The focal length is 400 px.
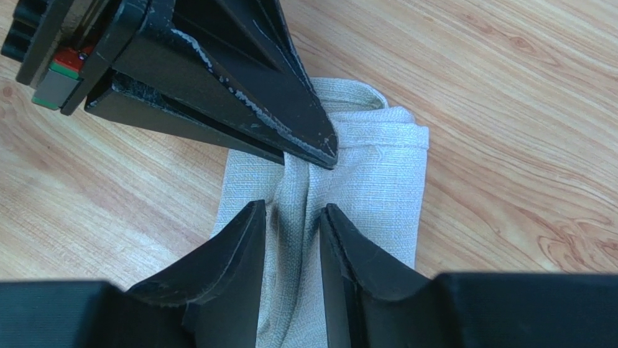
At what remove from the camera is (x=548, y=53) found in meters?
0.209

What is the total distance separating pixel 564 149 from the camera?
203 millimetres

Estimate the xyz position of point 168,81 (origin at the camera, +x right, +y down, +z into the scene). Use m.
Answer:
(-0.036, -0.024, 0.101)

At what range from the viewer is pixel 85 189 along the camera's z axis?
19.1 centimetres

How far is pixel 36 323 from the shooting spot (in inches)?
1.25

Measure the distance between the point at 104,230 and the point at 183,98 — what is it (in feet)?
0.375

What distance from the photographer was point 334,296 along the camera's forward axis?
0.323 feet

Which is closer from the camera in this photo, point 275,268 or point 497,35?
point 275,268

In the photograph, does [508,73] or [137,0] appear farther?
[508,73]

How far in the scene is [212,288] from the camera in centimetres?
7.4

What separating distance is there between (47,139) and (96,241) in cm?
5.7

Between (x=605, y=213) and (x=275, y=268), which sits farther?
(x=605, y=213)

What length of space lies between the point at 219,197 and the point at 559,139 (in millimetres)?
171

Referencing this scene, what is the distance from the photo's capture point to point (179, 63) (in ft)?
0.308

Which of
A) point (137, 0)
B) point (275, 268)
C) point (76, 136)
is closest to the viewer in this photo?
point (137, 0)

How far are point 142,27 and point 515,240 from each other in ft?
0.612

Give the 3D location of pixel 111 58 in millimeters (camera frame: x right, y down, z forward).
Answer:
(-47, -27, 92)

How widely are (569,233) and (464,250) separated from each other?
52mm

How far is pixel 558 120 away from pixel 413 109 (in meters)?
0.074

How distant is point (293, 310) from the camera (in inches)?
6.86

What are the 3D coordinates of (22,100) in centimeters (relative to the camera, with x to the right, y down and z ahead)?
(-14.6, -3.7, 19.6)

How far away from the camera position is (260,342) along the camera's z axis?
0.172 m

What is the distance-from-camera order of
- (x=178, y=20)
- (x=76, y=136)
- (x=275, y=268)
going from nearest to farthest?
1. (x=178, y=20)
2. (x=275, y=268)
3. (x=76, y=136)
